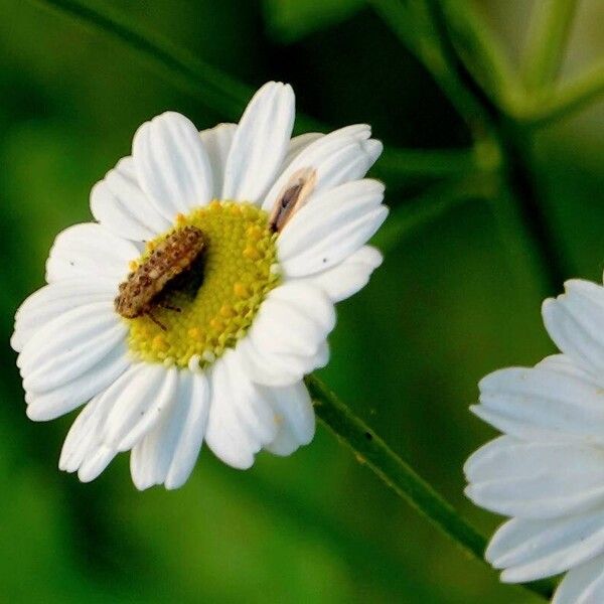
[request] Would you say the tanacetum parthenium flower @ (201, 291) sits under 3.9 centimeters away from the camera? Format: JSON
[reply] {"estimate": false}
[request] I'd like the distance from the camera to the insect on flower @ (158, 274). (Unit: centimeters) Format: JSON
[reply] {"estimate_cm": 7.5}
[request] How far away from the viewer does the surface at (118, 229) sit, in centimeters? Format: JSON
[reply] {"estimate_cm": 8.0}
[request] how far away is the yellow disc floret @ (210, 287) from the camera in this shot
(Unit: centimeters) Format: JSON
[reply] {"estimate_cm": 7.6}
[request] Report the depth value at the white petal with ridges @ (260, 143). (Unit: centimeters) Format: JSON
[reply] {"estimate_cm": 7.7}
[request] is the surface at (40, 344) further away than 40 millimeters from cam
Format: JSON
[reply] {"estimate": true}
